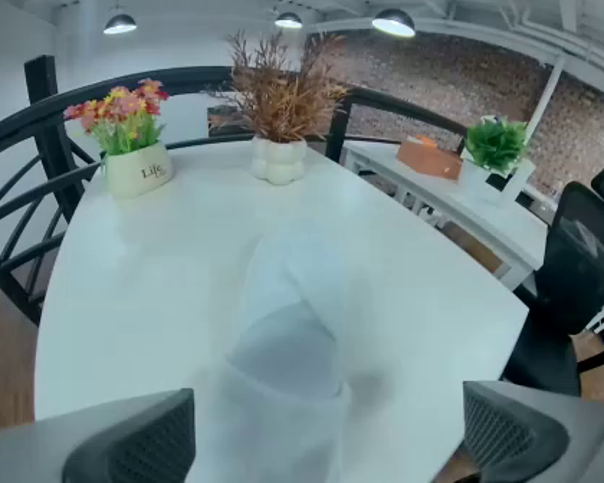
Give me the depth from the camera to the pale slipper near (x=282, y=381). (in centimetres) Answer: 15.2 centimetres
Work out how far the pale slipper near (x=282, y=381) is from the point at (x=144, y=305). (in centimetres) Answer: 16.3 centimetres
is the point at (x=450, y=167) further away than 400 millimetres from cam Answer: Yes
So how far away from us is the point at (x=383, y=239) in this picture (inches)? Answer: 13.0 inches
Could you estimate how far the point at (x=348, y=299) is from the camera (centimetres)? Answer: 22.8 centimetres
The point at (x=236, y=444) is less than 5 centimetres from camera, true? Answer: No
